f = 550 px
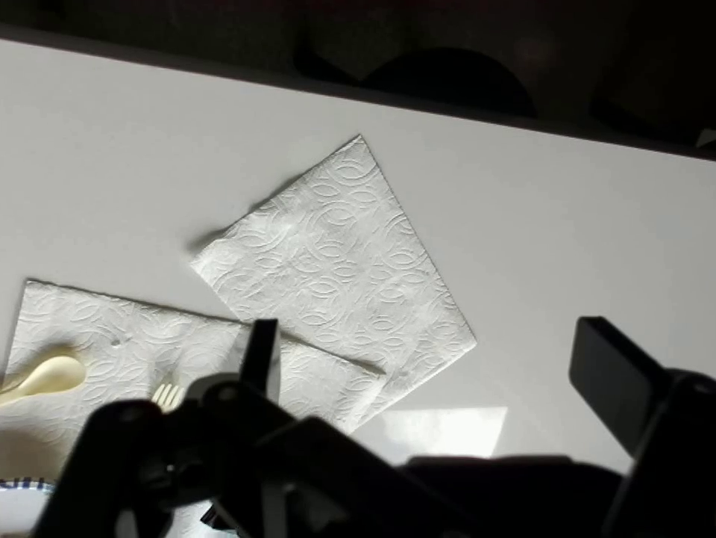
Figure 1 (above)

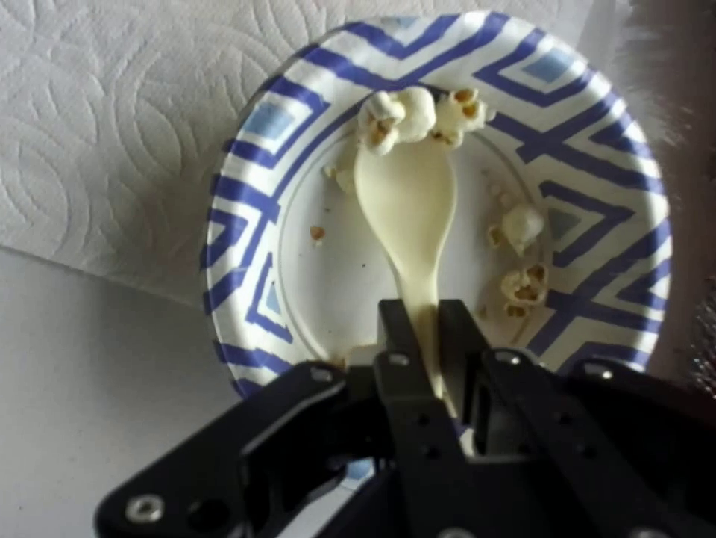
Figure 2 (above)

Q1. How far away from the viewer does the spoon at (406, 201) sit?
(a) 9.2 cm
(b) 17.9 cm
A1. b

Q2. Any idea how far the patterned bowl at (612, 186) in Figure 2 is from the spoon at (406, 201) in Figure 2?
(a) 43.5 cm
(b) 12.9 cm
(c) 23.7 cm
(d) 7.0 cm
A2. d

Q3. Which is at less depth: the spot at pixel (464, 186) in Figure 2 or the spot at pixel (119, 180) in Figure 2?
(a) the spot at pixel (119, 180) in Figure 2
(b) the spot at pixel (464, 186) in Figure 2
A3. a

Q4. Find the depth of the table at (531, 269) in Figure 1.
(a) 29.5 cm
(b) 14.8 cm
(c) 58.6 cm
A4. c

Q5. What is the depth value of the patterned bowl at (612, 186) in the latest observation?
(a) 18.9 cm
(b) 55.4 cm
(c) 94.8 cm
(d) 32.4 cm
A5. a

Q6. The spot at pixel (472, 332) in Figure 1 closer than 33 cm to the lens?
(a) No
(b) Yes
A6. a

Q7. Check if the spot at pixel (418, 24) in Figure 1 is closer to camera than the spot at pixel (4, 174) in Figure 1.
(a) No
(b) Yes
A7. a

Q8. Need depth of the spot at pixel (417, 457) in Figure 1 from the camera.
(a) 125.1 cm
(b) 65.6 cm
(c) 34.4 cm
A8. b

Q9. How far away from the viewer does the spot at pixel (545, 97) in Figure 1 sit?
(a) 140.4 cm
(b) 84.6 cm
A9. a

